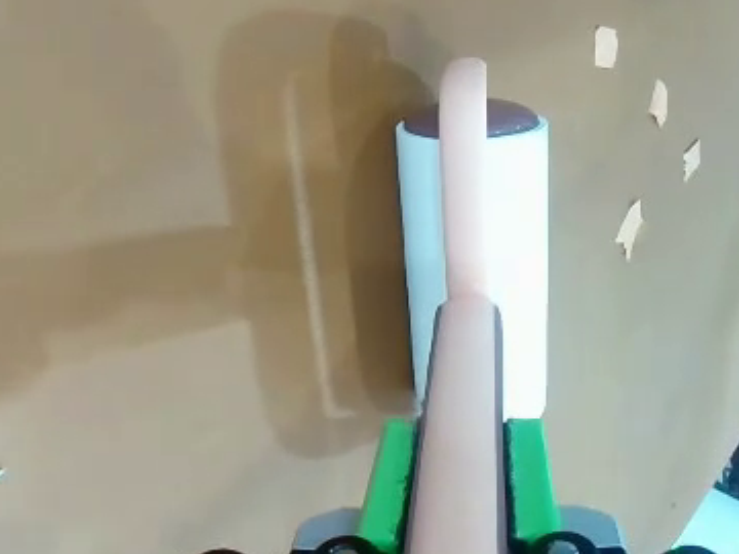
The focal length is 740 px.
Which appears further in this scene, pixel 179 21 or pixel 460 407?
pixel 179 21

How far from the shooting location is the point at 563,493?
1.303 ft

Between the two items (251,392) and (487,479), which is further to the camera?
(251,392)

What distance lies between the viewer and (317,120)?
20.8cm

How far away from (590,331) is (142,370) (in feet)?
0.843

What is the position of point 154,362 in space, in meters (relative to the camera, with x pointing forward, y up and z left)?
(0.186, -0.022, 0.055)

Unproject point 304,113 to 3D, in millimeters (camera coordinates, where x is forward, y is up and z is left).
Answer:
(204, 45, 18)

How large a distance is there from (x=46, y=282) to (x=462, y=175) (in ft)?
0.321

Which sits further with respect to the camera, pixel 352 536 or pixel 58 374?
pixel 58 374

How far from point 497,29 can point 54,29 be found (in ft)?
0.546

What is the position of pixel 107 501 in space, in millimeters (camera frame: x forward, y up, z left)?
(182, -58, 69)

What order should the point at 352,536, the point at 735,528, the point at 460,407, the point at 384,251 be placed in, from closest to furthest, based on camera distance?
the point at 352,536 < the point at 460,407 < the point at 384,251 < the point at 735,528

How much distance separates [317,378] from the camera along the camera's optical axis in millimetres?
231

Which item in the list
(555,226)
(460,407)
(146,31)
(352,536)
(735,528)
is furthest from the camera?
(735,528)

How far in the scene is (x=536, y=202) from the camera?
19.4cm

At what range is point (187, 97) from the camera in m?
0.175

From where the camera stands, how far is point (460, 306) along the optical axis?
16.7 cm

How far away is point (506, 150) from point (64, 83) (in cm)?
10.6

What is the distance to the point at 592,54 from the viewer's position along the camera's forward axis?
1.034 feet

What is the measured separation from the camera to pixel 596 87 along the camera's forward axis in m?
0.324

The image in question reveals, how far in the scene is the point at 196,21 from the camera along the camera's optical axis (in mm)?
171

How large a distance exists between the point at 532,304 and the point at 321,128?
78 millimetres

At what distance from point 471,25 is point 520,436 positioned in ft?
0.524
